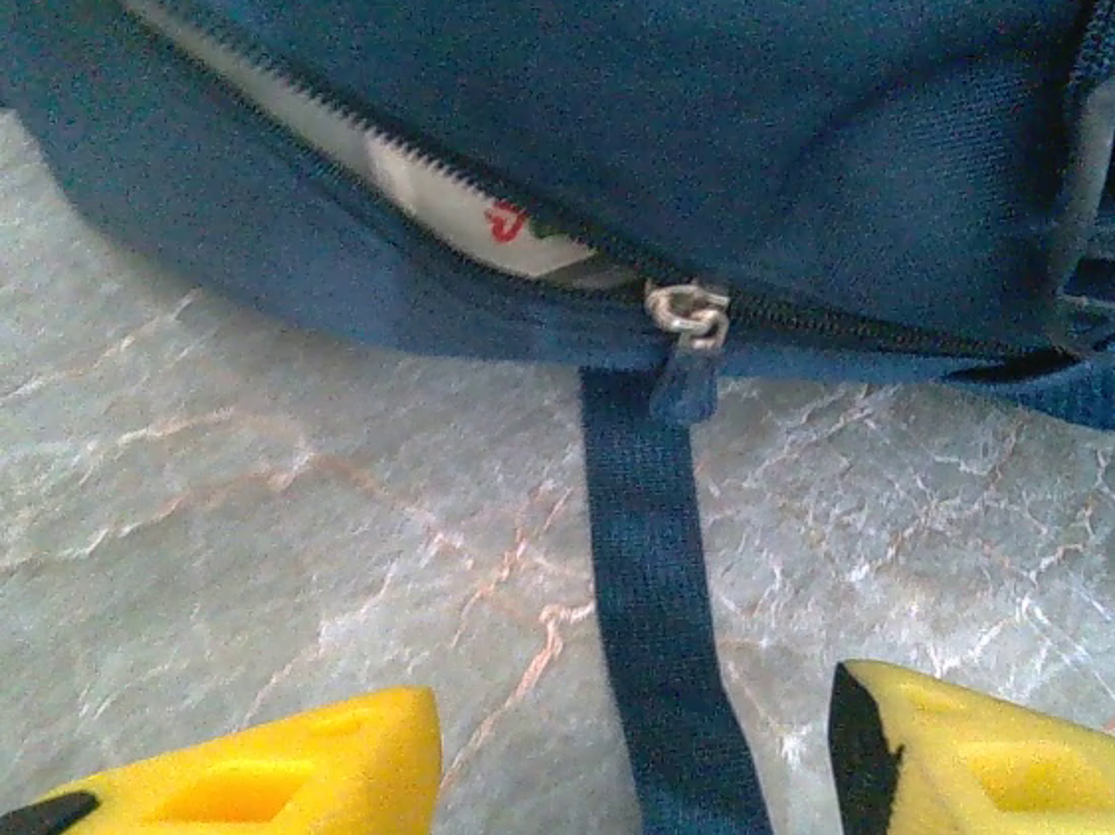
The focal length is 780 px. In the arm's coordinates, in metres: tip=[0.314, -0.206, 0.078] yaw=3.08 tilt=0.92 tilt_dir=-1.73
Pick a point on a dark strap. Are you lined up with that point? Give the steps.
Dark strap: pixel (658, 594)
Spot straight below the gripper: (600, 742)
Error right in the image ≈ 0.011 m
Error up in the image ≈ 0.029 m
Image right, in the arm's axes = (cos(yaw), sin(yaw)) = (cos(3.08), sin(3.08)) = (-0.998, 0.062)
Image up, in the arm's axes = (-sin(yaw), cos(yaw)) = (-0.062, -0.998)
Move = error right · image right + error up · image up = 0.011 · (-0.998, 0.062) + 0.029 · (-0.062, -0.998) = (-0.013, -0.028) m
Target = tip + move = (0.314, -0.206) + (-0.013, -0.028) = (0.301, -0.234) m
Distance to move = √((-0.013)² + (-0.028)²) = 0.031 m
Lined up (within 0.02 m)? 0.031 ≥ 0.02, so no
